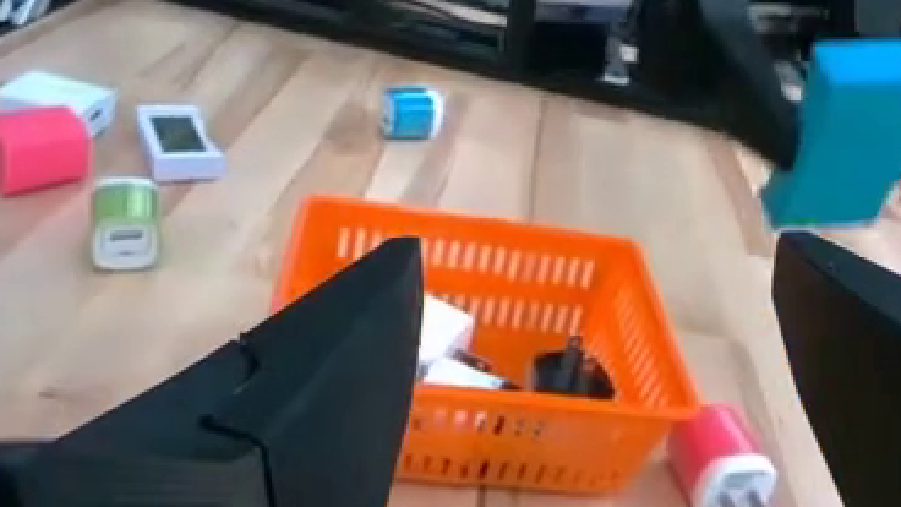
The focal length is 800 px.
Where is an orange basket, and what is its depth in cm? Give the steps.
Position in the image: (549, 285)
Endpoints: (468, 483), (505, 221)
Apparent span = √((505 − 468)² + (483 − 221)²) = 265 px
Real span ≈ 11.4 cm
Distance = focal length × real span / apparent span = 800 × 11.4 / 265 = 34.4 cm
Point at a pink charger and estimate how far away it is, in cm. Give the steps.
Position in the image: (723, 469)
Endpoints: (685, 497), (763, 456)
Apparent span = √((763 − 685)² + (497 − 456)²) = 88 px
Real span ≈ 3.4 cm
Distance = focal length × real span / apparent span = 800 × 3.4 / 88 = 30.9 cm
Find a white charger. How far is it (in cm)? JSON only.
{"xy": [37, 89], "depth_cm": 44.0}
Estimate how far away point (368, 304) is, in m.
0.083
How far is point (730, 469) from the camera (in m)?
0.304
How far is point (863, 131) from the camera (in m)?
0.224
